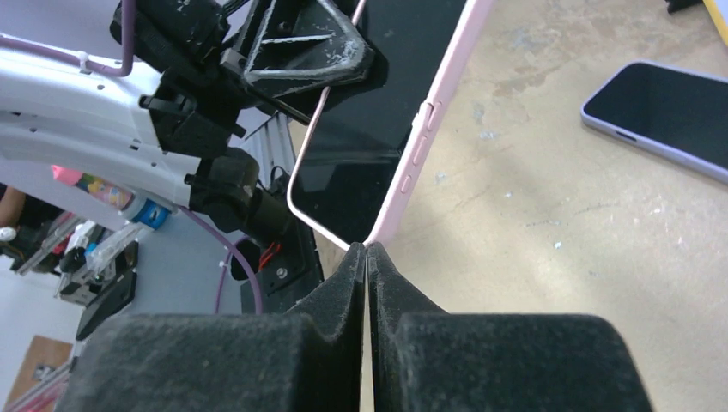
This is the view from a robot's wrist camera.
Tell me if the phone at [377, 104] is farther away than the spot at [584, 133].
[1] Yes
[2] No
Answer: 2
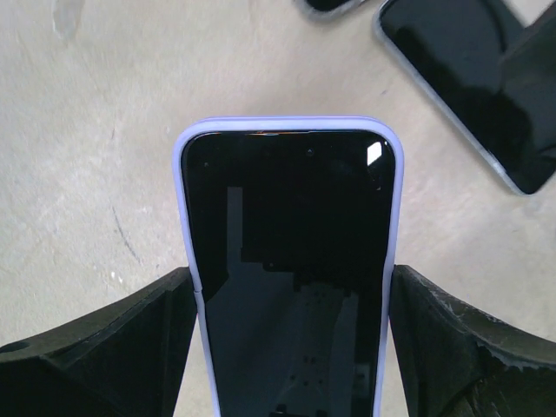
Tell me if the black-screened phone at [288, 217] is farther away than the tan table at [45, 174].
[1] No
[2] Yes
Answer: 1
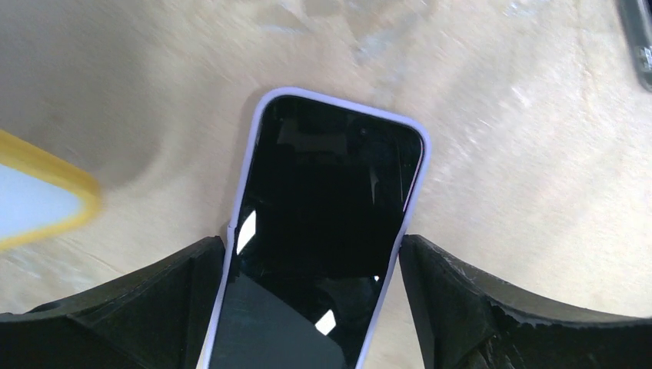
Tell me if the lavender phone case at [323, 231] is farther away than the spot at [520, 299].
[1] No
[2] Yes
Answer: 2
